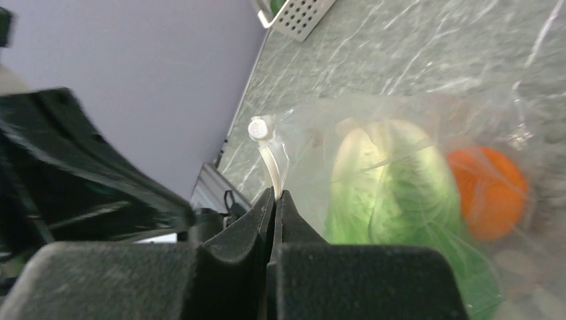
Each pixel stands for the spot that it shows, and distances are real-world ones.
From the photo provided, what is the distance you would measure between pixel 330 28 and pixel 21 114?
1.531 ft

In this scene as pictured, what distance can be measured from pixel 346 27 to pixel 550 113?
31.8 centimetres

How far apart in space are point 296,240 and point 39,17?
2.096ft

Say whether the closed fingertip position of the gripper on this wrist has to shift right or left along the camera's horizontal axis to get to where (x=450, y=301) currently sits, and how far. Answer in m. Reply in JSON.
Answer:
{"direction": "right", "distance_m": 0.022}

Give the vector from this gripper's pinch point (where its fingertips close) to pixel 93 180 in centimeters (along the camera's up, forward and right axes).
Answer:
(0.7, 1.1, -10.3)

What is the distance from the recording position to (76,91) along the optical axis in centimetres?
54.8

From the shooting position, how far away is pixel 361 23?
1.513 ft

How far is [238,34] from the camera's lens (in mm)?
682

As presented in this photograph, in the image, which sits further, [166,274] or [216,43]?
[216,43]

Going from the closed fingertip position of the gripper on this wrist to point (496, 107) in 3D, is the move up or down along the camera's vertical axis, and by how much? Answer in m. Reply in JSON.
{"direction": "up", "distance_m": 0.072}

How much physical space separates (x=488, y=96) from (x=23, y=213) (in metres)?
0.405

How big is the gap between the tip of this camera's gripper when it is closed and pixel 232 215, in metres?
0.462

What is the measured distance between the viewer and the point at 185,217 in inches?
6.56

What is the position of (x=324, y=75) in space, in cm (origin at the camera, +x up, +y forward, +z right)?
(14.5, 50.0, 6.2)

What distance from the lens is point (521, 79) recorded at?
289 millimetres

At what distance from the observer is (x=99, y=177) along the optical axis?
0.160 meters

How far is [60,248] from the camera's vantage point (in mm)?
33

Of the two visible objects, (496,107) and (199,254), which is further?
(496,107)

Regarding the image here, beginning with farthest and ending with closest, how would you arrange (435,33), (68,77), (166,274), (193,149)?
(193,149) → (68,77) → (435,33) → (166,274)

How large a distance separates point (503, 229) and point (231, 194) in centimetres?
48.6

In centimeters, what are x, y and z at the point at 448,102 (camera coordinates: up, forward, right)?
(6.6, 33.6, 18.7)

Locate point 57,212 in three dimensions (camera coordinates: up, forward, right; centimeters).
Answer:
(-3.1, 16.6, -13.4)

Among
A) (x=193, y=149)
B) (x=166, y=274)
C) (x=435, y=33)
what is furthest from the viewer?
(x=193, y=149)

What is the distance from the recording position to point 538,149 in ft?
0.883

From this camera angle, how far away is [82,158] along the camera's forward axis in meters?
0.163

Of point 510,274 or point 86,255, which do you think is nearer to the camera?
point 86,255

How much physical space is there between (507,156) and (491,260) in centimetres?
10.3
